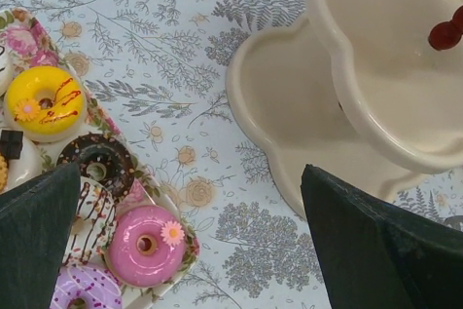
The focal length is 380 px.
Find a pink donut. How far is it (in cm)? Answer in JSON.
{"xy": [140, 258], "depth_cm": 31.0}
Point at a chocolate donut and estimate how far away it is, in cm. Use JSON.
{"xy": [103, 159], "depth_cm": 32.8}
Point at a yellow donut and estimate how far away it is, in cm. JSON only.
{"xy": [45, 102], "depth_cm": 32.9}
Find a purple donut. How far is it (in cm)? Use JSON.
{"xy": [87, 302], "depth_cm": 29.2}
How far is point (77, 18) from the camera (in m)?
0.394
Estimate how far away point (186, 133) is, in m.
0.393
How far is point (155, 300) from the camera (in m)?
0.325
